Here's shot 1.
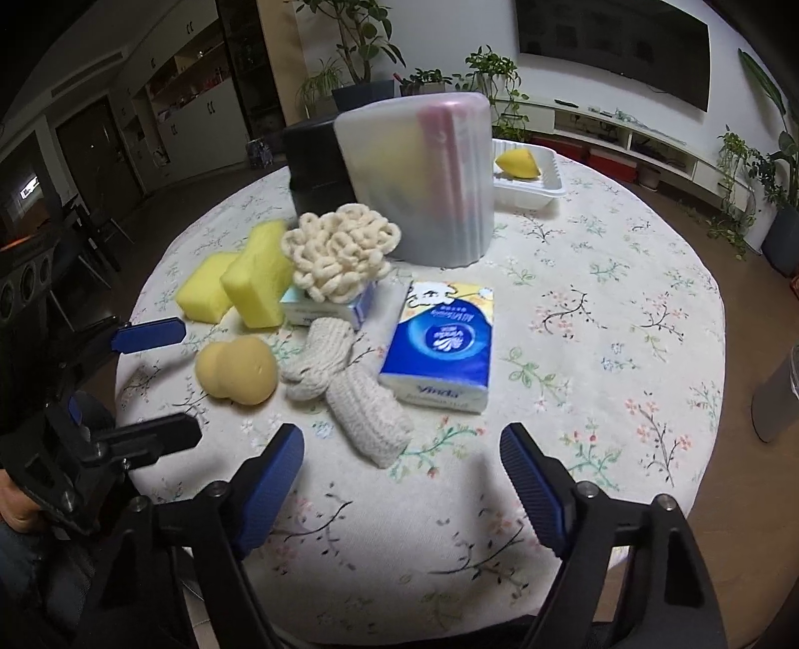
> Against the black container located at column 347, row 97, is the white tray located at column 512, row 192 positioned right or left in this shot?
right
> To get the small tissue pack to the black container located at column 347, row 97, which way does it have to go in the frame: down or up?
up
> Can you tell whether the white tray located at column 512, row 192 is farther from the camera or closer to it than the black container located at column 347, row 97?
closer
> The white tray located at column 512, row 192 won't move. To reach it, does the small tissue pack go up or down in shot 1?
up
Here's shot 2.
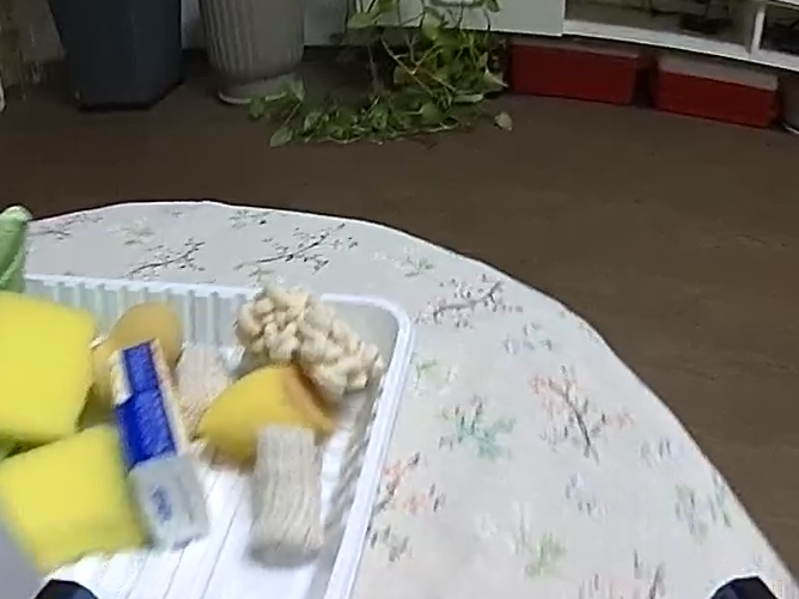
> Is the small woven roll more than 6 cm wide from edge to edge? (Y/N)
N
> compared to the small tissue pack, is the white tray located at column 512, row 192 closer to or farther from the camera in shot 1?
farther
